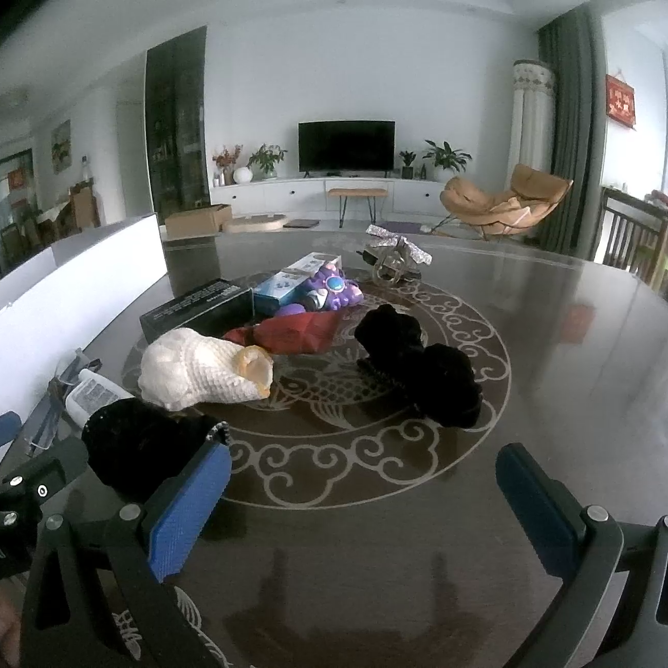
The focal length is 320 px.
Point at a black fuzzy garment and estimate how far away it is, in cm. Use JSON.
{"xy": [422, 368], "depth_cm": 18.0}
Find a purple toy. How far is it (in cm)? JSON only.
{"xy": [333, 290], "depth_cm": 28.7}
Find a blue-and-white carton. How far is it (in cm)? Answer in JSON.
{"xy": [283, 287], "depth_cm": 29.0}
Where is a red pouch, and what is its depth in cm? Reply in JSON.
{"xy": [299, 331], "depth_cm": 23.6}
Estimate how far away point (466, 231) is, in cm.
215.7
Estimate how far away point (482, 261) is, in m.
0.436
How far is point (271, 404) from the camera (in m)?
0.200
